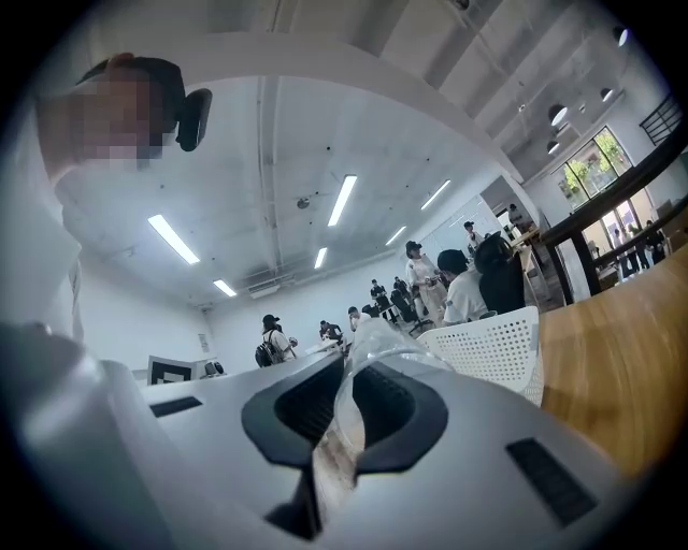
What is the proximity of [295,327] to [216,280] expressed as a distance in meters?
2.664

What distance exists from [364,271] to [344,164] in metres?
3.668

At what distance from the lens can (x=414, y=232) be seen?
566.3 centimetres

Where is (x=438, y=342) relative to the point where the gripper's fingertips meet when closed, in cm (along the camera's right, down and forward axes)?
(30.3, 18.1, 36.9)

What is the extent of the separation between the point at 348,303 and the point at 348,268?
4.069 feet

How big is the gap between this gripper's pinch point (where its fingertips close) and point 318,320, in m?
5.145

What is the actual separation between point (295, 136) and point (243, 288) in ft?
13.414

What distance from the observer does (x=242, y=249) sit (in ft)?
10.811

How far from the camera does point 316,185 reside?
2.958m

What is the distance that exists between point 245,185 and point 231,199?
13.53 inches

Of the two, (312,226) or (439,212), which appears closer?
(312,226)

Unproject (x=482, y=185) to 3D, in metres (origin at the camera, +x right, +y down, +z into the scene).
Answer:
(3.691, -2.400, 3.425)

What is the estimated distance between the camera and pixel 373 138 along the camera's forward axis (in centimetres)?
243.4

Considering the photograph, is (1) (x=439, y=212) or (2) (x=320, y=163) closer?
(2) (x=320, y=163)

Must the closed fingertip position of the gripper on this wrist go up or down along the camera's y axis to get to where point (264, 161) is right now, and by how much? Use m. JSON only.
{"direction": "up", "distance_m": 1.593}

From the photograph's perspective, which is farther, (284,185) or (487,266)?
(284,185)

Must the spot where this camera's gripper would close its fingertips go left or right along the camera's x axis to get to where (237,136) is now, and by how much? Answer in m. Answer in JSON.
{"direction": "left", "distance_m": 1.353}

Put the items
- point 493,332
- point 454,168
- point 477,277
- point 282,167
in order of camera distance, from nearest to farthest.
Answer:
point 493,332 < point 477,277 < point 282,167 < point 454,168

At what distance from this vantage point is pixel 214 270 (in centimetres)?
330.4

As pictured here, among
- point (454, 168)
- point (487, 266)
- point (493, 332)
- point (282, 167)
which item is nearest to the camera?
point (493, 332)

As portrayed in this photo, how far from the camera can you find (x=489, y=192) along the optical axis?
131.67 inches

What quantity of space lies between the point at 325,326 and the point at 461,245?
482.3cm

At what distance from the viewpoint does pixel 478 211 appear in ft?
12.228

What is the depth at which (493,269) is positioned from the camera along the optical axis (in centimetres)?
70.1

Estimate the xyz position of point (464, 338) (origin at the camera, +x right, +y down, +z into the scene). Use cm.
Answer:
(33.7, 19.5, 39.3)

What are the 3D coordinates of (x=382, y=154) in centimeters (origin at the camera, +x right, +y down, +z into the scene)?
(68.4, -241.8, 287.2)

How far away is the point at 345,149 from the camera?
247.9 cm
